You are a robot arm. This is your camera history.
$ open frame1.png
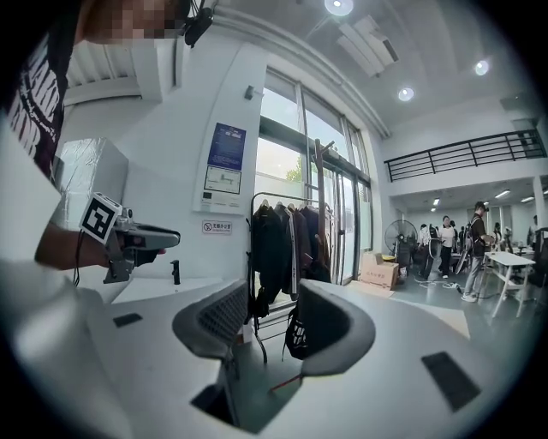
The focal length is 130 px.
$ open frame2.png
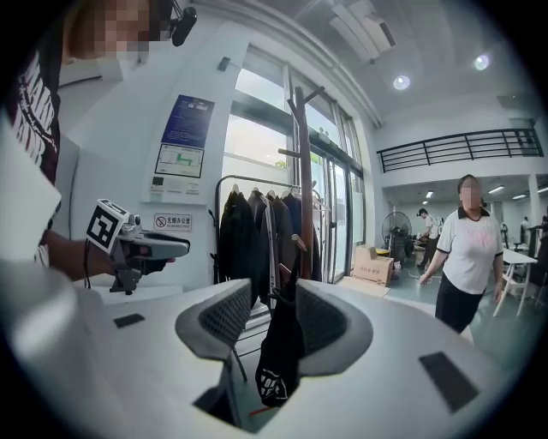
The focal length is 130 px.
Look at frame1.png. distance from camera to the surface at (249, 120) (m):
1.16
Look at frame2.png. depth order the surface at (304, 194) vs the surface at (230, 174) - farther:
surface at (230, 174)
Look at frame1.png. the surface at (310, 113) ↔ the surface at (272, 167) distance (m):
1.86
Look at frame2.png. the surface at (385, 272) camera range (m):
1.81
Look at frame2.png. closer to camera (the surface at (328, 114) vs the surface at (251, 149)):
surface at (251, 149)
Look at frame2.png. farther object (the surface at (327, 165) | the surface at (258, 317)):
surface at (327, 165)
